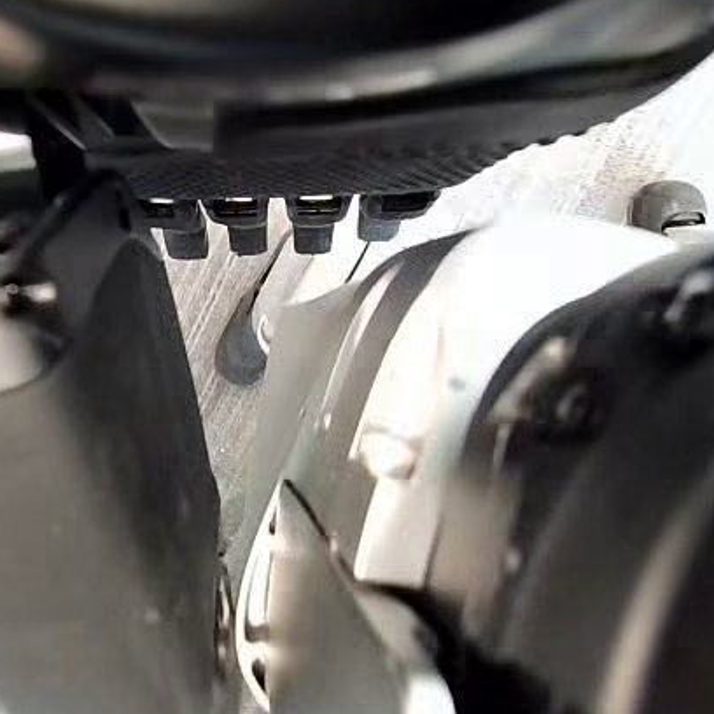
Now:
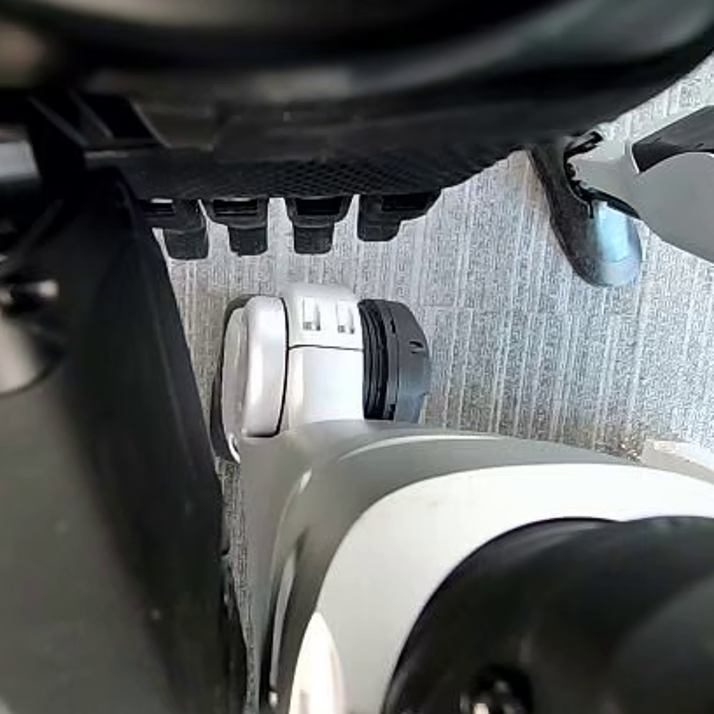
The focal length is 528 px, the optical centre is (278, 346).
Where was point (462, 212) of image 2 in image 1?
hidden
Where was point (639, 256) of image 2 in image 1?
hidden
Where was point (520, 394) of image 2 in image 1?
hidden
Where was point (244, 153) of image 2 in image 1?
on the gripper
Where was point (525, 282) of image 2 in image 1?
hidden
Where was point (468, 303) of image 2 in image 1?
hidden
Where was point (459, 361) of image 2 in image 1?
hidden
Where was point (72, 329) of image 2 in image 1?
on the gripper
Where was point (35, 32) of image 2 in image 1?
on the gripper
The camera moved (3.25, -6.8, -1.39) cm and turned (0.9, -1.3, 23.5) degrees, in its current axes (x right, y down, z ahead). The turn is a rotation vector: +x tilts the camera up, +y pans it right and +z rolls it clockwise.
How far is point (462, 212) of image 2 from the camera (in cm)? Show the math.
Match in image 1: hidden, so can't triangulate
Depth ≈ 59.6 cm
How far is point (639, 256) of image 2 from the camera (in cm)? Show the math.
Match in image 1: hidden, so can't triangulate
Depth ≈ 56.9 cm
